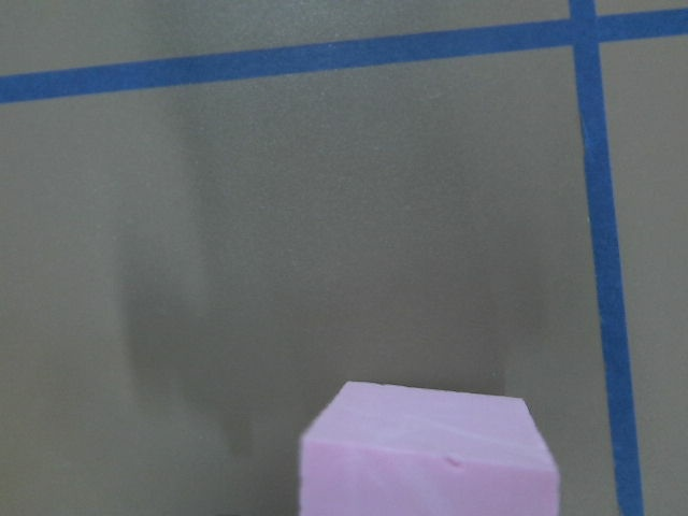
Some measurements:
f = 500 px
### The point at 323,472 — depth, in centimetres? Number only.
12.3

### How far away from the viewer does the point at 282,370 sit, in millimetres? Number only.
186

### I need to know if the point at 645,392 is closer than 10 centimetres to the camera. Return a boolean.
False

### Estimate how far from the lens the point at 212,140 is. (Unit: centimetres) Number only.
18.4

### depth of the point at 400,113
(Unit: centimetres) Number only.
18.5

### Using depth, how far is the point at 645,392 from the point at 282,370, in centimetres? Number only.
13.9

